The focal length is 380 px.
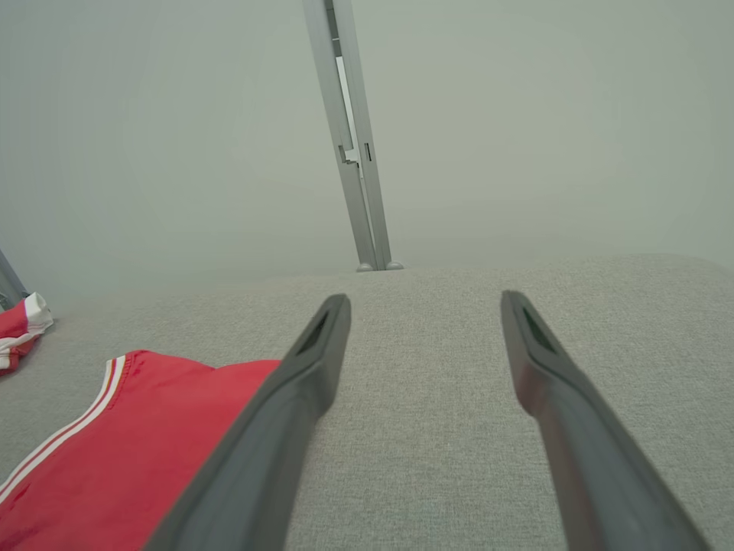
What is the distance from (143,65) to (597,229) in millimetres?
958

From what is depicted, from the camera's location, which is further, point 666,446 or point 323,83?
point 323,83

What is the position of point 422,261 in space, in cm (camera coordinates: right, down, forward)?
(12.8, -3.1, 84.3)

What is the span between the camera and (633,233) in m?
0.709

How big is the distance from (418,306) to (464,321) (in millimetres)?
61

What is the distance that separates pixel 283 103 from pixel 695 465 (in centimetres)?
78.8

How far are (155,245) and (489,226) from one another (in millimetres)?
791

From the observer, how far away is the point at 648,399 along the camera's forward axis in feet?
0.858

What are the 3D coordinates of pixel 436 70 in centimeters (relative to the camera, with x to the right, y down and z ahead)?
(12.4, -36.5, 65.3)

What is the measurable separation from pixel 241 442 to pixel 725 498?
28.7cm

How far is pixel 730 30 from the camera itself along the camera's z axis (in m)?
0.521

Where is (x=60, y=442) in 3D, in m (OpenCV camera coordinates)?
(-0.238, 0.130, 0.311)

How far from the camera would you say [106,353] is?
0.460m

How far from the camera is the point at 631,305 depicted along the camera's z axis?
0.364 meters

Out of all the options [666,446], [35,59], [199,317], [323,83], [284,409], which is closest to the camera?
[284,409]

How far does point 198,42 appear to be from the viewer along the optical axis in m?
0.720

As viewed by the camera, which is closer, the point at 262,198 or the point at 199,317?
the point at 199,317

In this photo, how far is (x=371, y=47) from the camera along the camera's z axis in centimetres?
66.0

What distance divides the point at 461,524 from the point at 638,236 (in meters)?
0.738

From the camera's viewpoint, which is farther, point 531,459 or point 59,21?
point 59,21

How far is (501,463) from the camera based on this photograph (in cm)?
24.6

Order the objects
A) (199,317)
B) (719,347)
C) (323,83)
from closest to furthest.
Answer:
(719,347)
(199,317)
(323,83)

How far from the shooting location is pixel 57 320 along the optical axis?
0.586 meters
